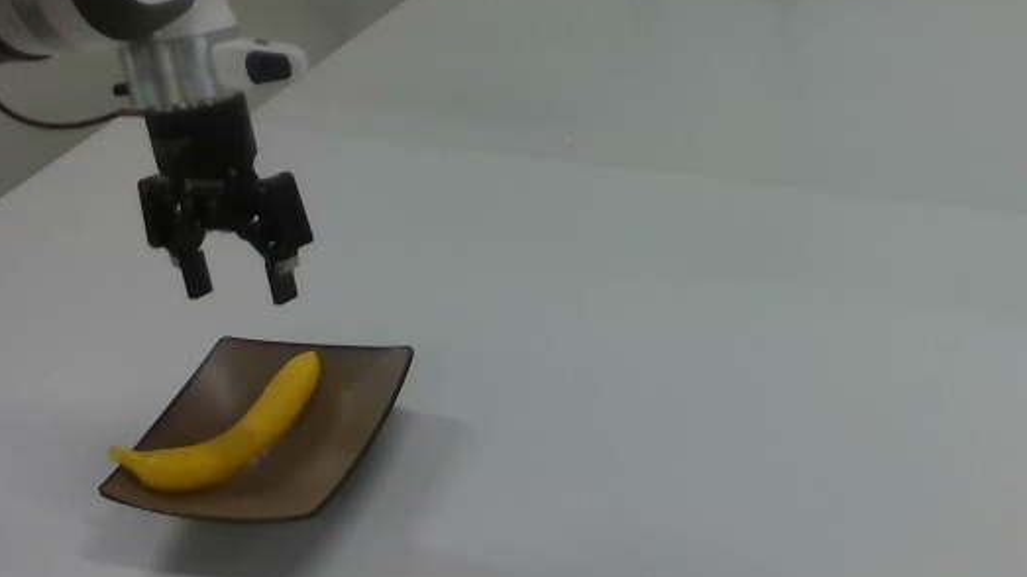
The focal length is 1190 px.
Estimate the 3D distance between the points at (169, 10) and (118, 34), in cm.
4.3
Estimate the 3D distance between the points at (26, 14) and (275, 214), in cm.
22.2
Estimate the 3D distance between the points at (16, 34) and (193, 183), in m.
0.19
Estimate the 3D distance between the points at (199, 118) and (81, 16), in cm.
13.8
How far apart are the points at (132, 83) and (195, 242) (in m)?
0.16
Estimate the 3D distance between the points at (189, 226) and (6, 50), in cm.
20.1
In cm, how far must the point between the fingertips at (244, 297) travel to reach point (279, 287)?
5.1
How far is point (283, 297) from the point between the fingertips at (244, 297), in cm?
5.1
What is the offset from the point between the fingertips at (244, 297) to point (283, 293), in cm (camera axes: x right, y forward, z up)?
4.1, -3.2, 0.5
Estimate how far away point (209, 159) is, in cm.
89.9
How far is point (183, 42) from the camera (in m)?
0.87
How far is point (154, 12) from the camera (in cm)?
79.9
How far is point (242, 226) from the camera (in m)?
0.92
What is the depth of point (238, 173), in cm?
91.5
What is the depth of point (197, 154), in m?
0.90
